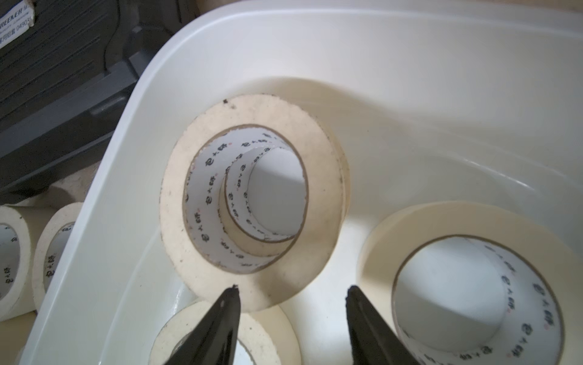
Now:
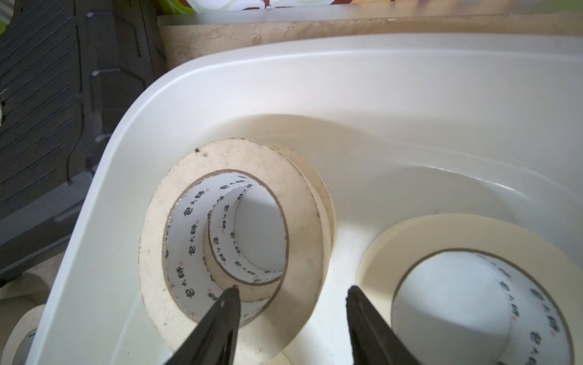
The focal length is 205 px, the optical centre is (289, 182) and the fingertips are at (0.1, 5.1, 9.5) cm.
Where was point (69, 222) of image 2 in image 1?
[105, 116]
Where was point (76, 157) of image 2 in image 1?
[112, 47]
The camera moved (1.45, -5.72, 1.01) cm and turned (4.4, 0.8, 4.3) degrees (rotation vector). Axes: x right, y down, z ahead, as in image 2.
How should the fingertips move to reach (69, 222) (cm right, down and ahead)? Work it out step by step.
In image 1: (105, 116)
Lens distortion: small, but non-square pixels can throw off triangulation
Estimated depth ≈ 17.1 cm
Right of the camera ≈ -18.5 cm
Down from the camera ≈ 3.1 cm
From the fingertips = (right, down, depth) - fingertips = (-18.5, 3.1, 17.1) - (0.1, 5.1, 9.5) = (-18.6, -2.0, 7.6) cm
Between the fingers? no
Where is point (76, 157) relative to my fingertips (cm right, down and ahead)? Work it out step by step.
In image 1: (112, 47)
Lens distortion: small, but non-square pixels can throw off triangulation
Estimated depth ≈ 15.5 cm
Right of the camera ≈ -16.3 cm
Down from the camera ≈ -1.8 cm
From the fingertips = (right, down, depth) - fingertips = (-16.3, -1.8, 15.5) - (0.1, 5.1, 9.5) = (-16.4, -6.9, 6.0) cm
Between the fingers? no
